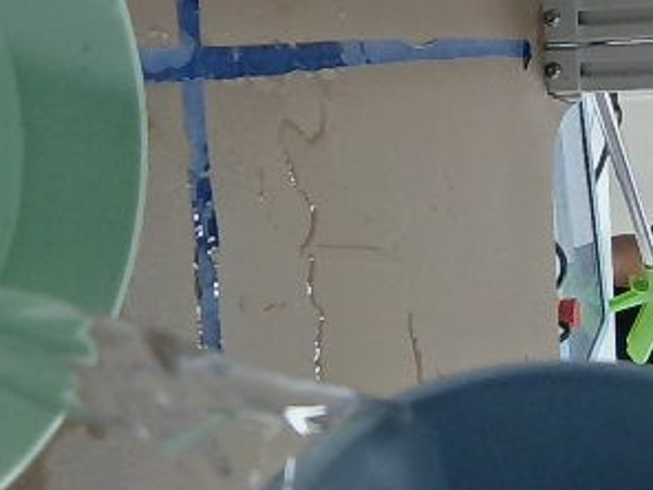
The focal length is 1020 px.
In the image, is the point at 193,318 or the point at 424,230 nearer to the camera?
the point at 193,318

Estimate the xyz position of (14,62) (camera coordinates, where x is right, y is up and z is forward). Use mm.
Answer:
(-59, 35, 202)

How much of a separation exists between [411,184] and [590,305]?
0.687 m

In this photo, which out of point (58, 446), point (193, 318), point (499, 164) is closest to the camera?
point (58, 446)

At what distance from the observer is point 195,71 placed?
0.298 metres

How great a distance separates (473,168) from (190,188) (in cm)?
24.7

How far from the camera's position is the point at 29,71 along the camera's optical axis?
20.3 centimetres

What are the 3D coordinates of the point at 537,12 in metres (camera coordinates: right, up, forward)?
(0.130, 0.144, 0.614)

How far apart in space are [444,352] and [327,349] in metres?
0.123

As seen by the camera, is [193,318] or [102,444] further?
[193,318]

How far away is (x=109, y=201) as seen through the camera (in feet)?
0.670

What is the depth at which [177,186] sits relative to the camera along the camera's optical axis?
29.1 cm

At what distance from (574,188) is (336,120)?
69.8 centimetres

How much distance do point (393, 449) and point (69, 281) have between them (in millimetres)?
69

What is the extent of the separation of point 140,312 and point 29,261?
7.8cm

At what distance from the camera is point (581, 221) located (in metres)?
1.056

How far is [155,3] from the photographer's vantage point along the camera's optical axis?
11.06 inches

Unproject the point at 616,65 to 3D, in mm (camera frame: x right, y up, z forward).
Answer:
(176, 109, 602)

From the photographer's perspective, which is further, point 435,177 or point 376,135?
point 435,177

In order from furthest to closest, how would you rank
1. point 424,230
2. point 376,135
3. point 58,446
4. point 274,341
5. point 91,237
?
point 424,230 → point 376,135 → point 274,341 → point 58,446 → point 91,237

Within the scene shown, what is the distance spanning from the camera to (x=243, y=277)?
322 millimetres

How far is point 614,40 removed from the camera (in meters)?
0.598

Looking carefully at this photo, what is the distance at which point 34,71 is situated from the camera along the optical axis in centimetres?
20.3
